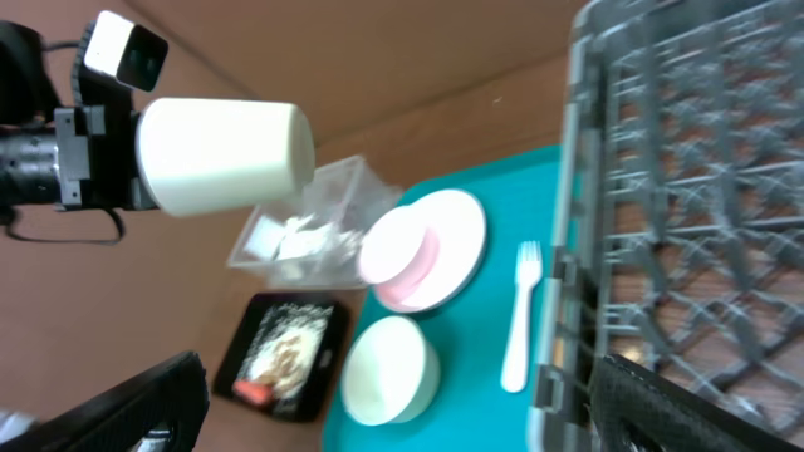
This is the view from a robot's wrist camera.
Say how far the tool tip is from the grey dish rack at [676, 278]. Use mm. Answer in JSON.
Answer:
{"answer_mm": 339}
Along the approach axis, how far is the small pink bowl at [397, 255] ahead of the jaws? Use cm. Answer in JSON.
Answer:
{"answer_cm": 40.1}
